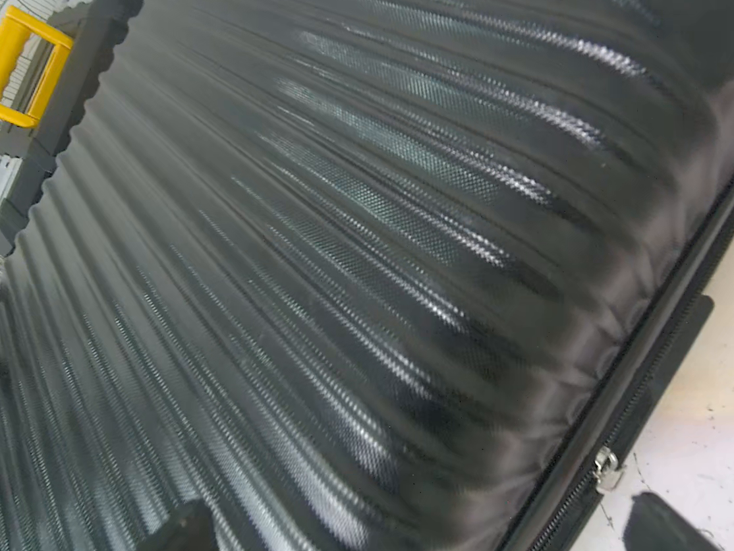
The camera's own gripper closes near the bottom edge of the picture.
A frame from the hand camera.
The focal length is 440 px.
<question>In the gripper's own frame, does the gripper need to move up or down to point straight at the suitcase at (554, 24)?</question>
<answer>up</answer>
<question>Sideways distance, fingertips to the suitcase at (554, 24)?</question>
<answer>right 3.5 centimeters</answer>
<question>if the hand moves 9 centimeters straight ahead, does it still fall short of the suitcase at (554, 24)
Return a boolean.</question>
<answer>false</answer>
